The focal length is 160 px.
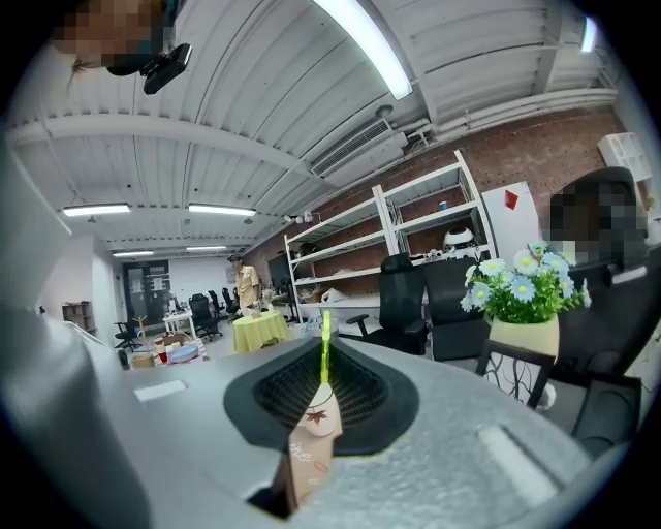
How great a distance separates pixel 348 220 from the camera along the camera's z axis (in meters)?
2.394

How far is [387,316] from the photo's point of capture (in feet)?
4.441

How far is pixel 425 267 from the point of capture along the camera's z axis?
3.983ft

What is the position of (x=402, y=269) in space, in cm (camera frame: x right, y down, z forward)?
(66.5, 6.9, 132.1)

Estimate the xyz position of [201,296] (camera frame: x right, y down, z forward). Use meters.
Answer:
(-3.289, 0.902, 3.372)

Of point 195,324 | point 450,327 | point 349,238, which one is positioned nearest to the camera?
point 450,327

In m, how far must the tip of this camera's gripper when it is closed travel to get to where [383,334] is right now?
1.424

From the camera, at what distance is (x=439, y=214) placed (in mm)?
1328

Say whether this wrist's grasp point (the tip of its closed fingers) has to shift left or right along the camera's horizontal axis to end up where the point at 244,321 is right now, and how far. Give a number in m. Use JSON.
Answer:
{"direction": "left", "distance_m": 0.926}

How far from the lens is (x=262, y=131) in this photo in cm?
149.0

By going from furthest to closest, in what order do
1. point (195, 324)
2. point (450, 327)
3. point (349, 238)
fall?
point (195, 324) → point (349, 238) → point (450, 327)

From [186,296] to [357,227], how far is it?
5696 mm

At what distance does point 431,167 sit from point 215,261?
657.2 cm

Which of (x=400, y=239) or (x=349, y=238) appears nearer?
(x=400, y=239)

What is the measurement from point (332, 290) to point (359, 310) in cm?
61.2

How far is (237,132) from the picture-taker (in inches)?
54.23

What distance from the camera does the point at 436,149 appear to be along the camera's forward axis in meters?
1.682

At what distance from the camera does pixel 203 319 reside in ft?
10.576

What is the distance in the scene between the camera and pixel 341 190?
2.700 meters

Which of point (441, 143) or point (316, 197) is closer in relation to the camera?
point (441, 143)

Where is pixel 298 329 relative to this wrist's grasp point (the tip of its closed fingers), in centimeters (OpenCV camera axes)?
(-49.7, 111.7, 244.1)

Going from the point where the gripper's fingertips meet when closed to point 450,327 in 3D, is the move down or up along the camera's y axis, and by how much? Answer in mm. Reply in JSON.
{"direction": "down", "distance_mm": 476}

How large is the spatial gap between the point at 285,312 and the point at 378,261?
2860 mm

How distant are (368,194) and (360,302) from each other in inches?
68.83

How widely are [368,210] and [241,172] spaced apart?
6.741 feet

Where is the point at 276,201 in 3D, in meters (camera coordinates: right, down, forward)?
(-1.174, -1.348, 3.314)

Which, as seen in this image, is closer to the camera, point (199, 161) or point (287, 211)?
point (199, 161)
